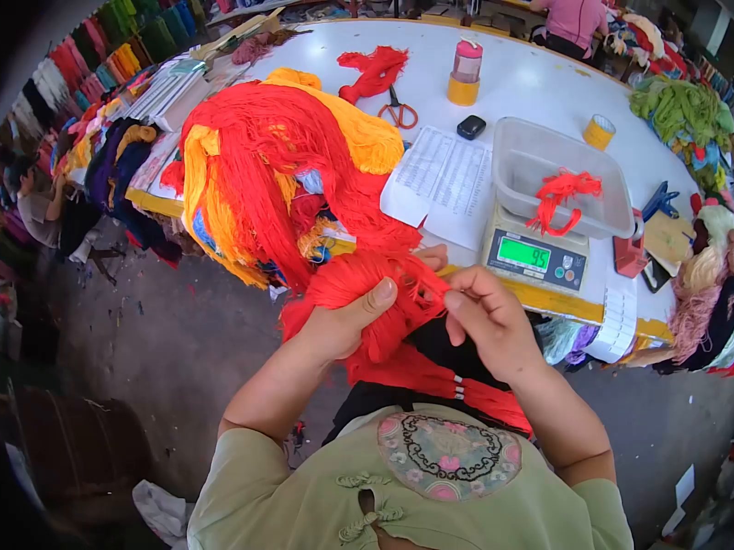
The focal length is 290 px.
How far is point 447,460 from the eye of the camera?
21.5 cm

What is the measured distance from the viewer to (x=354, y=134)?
1.673 feet

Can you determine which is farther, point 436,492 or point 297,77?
point 297,77

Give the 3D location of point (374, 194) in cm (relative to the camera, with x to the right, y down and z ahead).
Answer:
(1.2, -14.8, 51.3)

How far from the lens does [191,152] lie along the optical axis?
443mm

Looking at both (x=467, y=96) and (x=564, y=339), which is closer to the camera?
(x=467, y=96)

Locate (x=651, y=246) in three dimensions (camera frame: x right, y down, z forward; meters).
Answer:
(0.669, -0.063, 0.417)

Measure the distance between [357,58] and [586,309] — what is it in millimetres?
943

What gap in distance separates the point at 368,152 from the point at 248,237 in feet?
0.94

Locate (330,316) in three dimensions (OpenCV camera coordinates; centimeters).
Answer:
(-3.2, 3.5, 24.1)

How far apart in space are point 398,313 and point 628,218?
42.9 centimetres

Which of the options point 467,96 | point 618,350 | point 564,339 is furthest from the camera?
point 564,339

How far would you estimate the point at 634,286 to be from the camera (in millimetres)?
397

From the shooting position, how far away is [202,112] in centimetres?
39.9

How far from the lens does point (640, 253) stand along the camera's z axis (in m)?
0.38

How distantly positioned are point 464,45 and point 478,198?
392mm

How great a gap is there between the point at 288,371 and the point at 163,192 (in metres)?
0.67

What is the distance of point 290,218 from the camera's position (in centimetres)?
49.3

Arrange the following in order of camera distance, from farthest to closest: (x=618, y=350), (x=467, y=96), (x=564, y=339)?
(x=564, y=339)
(x=467, y=96)
(x=618, y=350)

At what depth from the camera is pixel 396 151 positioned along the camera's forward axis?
20.91 inches

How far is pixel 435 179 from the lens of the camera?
0.53m

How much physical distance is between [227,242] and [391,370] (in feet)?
1.34

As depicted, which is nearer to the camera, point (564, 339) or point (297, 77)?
point (297, 77)
